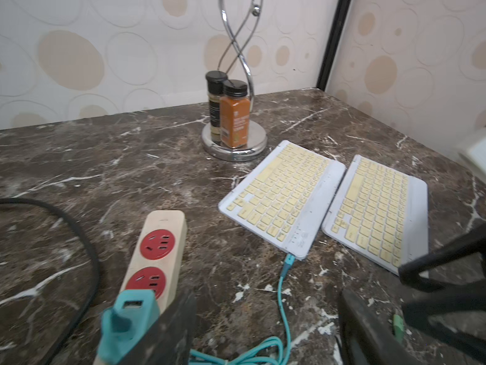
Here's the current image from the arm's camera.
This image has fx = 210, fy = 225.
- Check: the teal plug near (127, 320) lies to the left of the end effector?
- yes
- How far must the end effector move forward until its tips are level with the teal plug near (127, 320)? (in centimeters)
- about 2.6cm
